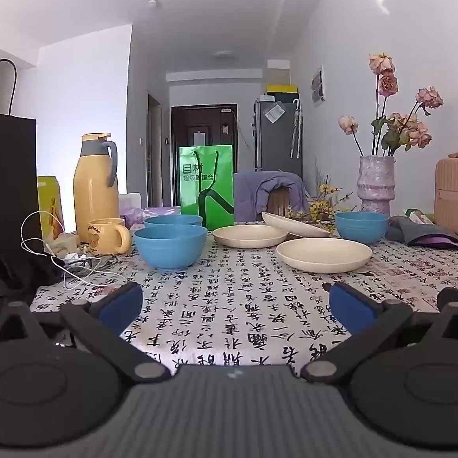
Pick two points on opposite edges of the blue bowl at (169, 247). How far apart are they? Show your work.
Physical span ≈ 12.4 cm
Opposite edges: (136, 247), (203, 247)
Span in pixels = 203 - 136 = 67 px
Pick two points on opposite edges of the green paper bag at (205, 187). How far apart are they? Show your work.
Physical span ≈ 16.7 cm
Opposite edges: (179, 188), (233, 187)
Span in pixels = sqrt((233 - 179)^2 + (188 - 187)^2) = 54 px
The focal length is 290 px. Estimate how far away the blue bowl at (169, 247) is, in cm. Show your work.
Depth = focal length * physical span / span in pixels = 290 * 12.4 / 67 = 53.7 cm
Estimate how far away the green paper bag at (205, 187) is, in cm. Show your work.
Depth = focal length * physical span / span in pixels = 290 * 16.7 / 54 = 89.7 cm
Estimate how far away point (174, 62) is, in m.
4.006
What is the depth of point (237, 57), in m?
3.917
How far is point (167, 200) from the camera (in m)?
4.749
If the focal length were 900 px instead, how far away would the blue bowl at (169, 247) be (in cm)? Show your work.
Depth = focal length * physical span / span in pixels = 900 * 12.4 / 67 = 166.6 cm
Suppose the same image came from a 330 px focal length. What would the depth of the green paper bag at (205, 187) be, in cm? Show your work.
Depth = focal length * physical span / span in pixels = 330 * 16.7 / 54 = 102.1 cm
